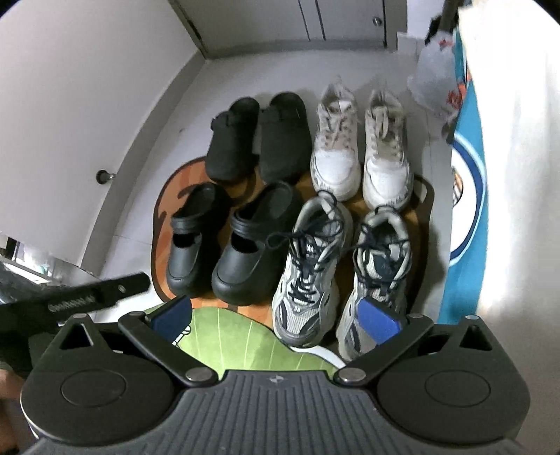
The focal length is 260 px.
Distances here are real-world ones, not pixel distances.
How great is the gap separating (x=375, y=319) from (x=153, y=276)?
60.7cm

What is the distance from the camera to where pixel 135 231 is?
672 millimetres

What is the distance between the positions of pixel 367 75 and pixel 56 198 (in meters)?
0.946

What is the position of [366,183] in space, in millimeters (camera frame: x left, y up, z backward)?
(-173, 104, -472)

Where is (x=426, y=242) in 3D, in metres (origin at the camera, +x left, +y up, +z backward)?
(-0.296, -0.007, -0.453)

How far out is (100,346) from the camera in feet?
0.204

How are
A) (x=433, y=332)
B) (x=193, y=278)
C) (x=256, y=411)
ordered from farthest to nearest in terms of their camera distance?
(x=193, y=278) > (x=433, y=332) > (x=256, y=411)

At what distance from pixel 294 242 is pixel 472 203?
0.839ft

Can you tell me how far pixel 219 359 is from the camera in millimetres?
482

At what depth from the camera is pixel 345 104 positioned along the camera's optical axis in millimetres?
481

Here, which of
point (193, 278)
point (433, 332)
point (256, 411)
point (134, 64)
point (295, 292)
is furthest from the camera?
point (134, 64)

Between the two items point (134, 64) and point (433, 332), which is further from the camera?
point (134, 64)

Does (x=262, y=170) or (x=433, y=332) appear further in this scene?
(x=262, y=170)

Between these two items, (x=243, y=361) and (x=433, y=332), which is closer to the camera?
(x=433, y=332)

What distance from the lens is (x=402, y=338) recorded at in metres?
0.071

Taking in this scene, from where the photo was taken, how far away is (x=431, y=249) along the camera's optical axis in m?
0.446

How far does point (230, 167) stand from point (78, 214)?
1.537ft

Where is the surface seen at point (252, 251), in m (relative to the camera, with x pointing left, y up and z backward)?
(0.040, -0.023, -0.468)

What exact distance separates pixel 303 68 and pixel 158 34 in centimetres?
54.0

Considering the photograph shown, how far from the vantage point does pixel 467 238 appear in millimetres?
224

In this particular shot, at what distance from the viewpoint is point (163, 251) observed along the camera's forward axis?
613mm

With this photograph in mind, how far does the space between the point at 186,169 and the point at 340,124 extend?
436 mm

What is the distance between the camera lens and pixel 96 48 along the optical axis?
0.468 m
